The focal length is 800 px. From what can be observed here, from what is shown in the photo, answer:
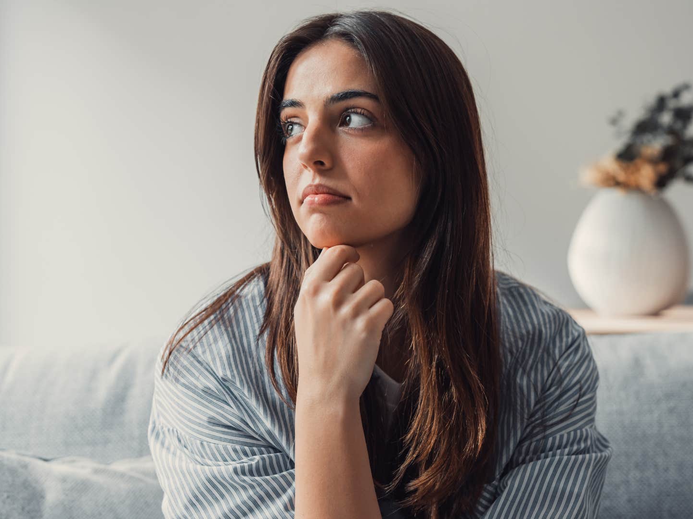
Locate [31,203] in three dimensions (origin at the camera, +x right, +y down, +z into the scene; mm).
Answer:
(-1151, -203, 2861)

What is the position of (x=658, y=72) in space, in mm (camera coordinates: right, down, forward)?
(1105, -663, 2864)

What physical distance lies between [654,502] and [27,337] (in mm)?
2399

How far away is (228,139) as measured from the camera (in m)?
2.87

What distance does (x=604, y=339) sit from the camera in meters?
1.32

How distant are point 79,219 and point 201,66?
2.34 feet

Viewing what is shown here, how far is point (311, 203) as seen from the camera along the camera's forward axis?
2.80 feet

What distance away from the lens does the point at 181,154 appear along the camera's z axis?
2.87m

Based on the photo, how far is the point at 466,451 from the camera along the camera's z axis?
2.87 feet

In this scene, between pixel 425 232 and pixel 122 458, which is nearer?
pixel 425 232

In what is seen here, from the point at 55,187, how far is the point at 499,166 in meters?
1.59

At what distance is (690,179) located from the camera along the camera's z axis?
2129 mm

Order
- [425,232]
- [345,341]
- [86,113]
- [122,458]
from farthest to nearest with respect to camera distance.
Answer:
[86,113], [122,458], [425,232], [345,341]

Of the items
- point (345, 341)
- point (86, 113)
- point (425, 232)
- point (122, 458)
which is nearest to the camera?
point (345, 341)

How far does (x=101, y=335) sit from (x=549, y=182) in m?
1.73

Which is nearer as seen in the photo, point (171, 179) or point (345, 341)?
point (345, 341)

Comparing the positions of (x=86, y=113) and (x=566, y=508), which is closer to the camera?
(x=566, y=508)

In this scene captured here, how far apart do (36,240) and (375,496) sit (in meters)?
2.40

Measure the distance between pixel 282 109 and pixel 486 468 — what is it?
0.47 metres

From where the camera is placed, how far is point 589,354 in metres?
0.98

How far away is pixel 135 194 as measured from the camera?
9.40ft

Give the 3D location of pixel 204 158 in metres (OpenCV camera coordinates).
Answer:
(-0.51, -0.37, 2.87)

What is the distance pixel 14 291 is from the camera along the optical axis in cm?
290
